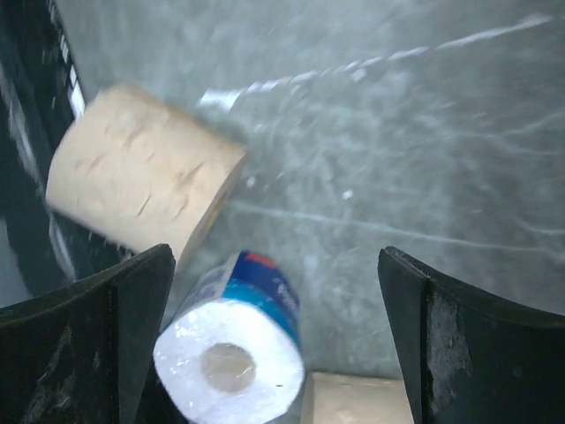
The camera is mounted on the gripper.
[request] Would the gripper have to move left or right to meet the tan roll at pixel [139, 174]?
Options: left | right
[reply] left
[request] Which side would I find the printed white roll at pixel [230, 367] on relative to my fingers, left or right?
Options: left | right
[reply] left
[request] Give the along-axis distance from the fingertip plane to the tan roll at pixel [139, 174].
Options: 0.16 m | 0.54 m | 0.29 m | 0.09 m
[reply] 0.09 m
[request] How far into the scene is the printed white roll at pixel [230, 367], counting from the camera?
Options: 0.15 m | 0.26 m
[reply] 0.26 m
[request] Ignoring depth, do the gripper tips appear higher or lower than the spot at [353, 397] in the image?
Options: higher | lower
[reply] higher
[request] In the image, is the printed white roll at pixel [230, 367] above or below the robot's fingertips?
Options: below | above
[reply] below
